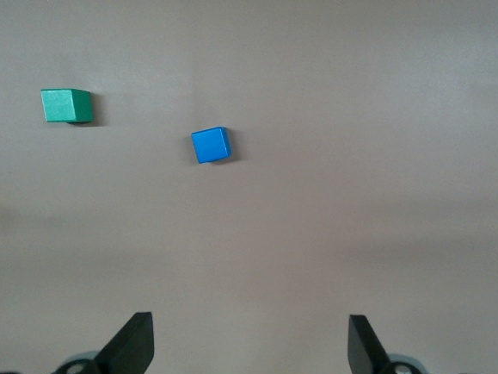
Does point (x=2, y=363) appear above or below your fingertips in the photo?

below

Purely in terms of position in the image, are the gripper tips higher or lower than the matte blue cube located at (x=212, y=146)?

lower

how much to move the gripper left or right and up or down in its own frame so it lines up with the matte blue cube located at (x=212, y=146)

left: 8.8 cm; up: 10.4 cm

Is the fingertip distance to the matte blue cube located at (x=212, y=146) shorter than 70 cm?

yep

